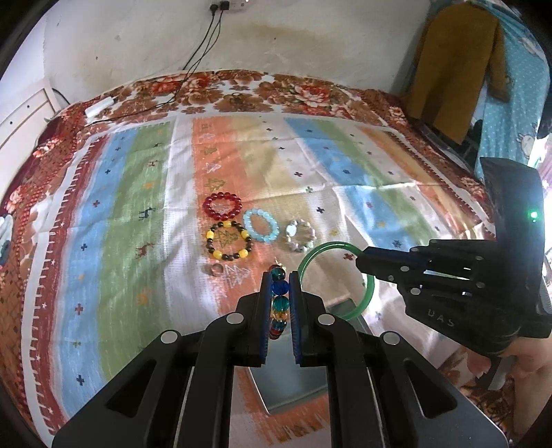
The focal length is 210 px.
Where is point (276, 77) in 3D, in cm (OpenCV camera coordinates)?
(-1.7, -71.9, 83.2)

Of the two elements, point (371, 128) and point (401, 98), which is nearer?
point (371, 128)

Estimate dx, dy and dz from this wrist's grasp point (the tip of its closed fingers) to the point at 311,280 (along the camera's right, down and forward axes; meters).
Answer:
(0.049, 0.047, 0.190)

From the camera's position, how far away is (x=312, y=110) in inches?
31.60

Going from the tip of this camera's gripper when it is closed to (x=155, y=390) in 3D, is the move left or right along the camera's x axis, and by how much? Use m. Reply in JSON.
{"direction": "left", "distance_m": 0.035}

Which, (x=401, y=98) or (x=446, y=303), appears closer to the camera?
(x=446, y=303)

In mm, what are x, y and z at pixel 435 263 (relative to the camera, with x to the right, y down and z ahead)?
(136, 31, 147)

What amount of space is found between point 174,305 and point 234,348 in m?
0.23

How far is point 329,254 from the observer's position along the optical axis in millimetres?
358

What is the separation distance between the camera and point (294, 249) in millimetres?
351

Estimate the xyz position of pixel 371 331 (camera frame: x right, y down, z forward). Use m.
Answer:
(0.136, 0.153, 0.266)

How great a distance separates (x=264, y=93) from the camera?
2.593 ft

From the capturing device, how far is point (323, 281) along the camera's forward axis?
0.32 metres

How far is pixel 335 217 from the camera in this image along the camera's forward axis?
41.2 cm

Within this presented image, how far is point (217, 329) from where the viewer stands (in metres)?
0.07

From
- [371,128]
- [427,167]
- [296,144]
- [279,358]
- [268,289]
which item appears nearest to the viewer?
[268,289]

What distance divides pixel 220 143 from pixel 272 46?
69.5cm

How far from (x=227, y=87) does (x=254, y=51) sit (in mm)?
251

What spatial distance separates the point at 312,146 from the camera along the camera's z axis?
1.913 ft

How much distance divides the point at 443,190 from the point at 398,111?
0.63 metres

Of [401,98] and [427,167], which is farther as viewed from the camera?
[401,98]

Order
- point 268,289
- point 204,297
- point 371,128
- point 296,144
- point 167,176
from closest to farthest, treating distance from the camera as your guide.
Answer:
point 268,289
point 204,297
point 167,176
point 296,144
point 371,128

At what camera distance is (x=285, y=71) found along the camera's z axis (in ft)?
2.85

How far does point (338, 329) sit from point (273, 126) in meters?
0.67

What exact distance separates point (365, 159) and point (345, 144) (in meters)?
0.09

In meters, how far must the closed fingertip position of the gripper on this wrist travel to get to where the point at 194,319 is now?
0.18

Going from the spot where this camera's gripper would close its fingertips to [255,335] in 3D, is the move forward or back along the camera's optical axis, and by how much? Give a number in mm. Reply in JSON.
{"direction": "back", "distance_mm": 59}
